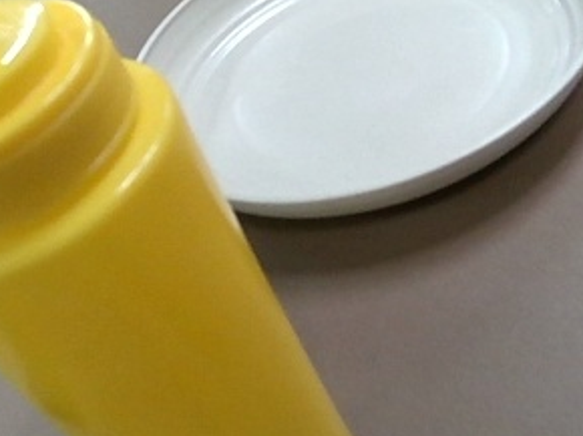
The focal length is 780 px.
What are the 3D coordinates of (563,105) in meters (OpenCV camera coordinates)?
(0.099, -0.041, 0.278)

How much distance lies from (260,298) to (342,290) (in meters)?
0.120

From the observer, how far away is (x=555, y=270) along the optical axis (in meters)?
0.232

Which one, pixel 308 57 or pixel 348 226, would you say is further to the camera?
pixel 308 57

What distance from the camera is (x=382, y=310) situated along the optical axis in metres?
0.243

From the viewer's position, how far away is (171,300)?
11.4 cm

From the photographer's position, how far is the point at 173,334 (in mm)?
117

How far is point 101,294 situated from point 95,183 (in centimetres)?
1.6

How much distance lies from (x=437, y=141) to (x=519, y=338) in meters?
0.085

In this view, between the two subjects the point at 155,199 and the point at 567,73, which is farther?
the point at 567,73

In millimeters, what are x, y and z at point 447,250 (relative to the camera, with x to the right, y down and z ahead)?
(50, 10, 251)

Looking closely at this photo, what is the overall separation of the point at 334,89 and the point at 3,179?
0.781 ft

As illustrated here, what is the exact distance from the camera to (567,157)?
260mm

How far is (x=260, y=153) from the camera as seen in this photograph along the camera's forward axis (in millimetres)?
305

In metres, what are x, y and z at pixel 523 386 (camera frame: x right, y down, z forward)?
(0.063, 0.046, 0.211)

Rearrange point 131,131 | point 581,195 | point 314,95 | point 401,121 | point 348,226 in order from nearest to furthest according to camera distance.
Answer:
point 131,131 → point 581,195 → point 348,226 → point 401,121 → point 314,95

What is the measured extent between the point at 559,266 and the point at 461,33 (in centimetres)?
12.6

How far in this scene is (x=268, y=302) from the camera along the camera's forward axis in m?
0.139

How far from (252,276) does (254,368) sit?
0.016 meters

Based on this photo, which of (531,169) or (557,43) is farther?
(557,43)

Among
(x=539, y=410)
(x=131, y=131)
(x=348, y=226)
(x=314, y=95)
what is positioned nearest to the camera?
(x=131, y=131)

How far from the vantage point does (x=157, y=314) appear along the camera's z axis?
0.372ft

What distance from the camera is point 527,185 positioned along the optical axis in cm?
25.8
